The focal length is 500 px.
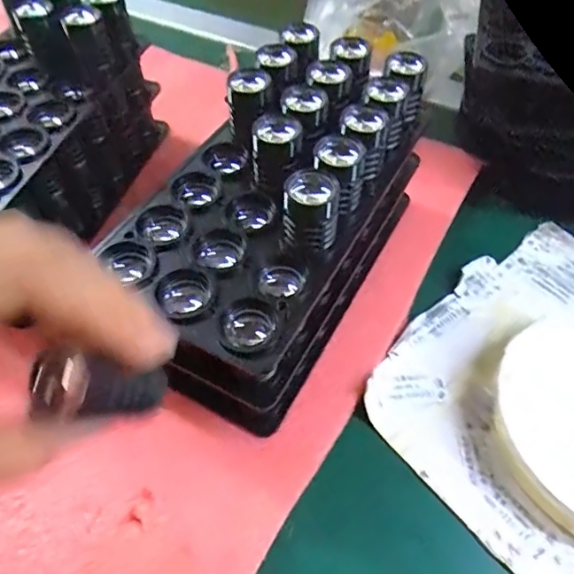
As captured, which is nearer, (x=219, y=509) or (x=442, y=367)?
(x=219, y=509)

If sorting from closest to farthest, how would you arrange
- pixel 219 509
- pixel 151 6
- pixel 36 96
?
pixel 219 509, pixel 36 96, pixel 151 6

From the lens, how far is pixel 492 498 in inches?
9.54

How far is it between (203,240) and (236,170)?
50 millimetres

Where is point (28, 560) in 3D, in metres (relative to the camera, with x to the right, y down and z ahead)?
(-0.111, 0.118, 0.217)

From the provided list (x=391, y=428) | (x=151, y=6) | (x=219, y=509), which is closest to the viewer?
(x=219, y=509)

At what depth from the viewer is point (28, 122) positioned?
0.928 feet

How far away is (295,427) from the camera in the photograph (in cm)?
25.4

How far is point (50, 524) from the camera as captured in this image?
22.4 cm

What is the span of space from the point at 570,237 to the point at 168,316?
0.274 metres

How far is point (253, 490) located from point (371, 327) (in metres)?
0.109

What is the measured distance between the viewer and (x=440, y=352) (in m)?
0.289

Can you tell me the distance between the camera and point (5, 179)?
0.246 metres

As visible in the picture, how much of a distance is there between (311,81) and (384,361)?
155 mm

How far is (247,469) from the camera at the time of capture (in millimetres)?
241

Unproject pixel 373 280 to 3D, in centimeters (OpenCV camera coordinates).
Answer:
(5.3, -0.4, 30.7)

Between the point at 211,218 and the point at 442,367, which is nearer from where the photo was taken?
the point at 211,218

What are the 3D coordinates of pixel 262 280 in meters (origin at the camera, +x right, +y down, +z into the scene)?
(-0.011, -0.003, 0.221)

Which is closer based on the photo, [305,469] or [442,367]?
[305,469]

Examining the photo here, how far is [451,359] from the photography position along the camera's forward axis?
0.941ft

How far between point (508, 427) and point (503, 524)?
0.044m

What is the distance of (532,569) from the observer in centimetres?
22.3

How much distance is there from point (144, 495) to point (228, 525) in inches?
1.61
